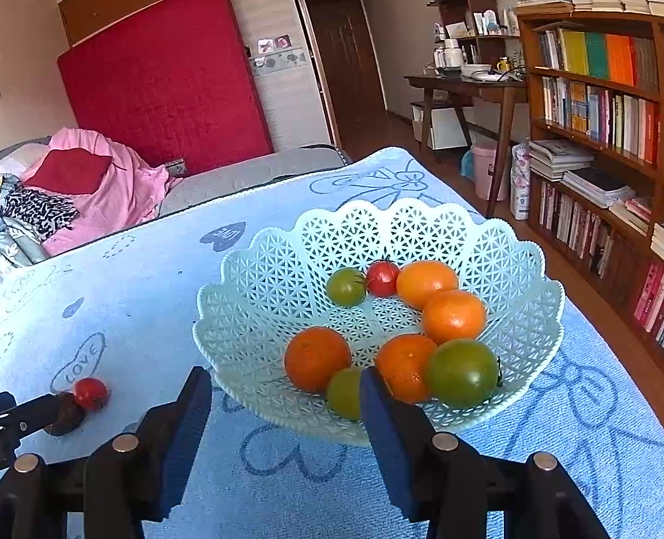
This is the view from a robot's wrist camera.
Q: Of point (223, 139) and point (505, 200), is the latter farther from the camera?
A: no
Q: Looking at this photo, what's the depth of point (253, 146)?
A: From where the picture was taken, point (253, 146) is about 289 cm away.
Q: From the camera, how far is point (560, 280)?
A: Point (560, 280) appears at a camera distance of 130 cm.
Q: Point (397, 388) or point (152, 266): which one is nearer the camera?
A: Weighing point (397, 388) against point (152, 266) for camera distance, the nearer is point (397, 388).
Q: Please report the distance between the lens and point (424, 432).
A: By my estimate, point (424, 432) is 8 cm from the camera.
